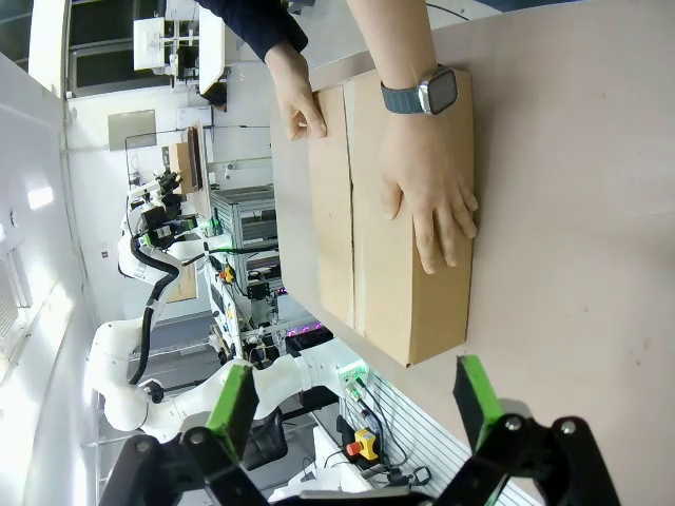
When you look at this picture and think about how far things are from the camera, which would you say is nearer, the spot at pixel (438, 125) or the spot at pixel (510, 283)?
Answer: the spot at pixel (438, 125)
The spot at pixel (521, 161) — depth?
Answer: 39.1 cm
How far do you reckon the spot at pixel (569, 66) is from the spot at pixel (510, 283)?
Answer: 26.5 cm
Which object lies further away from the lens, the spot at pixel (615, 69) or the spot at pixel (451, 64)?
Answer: the spot at pixel (451, 64)
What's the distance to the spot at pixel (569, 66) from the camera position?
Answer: 29.2 cm
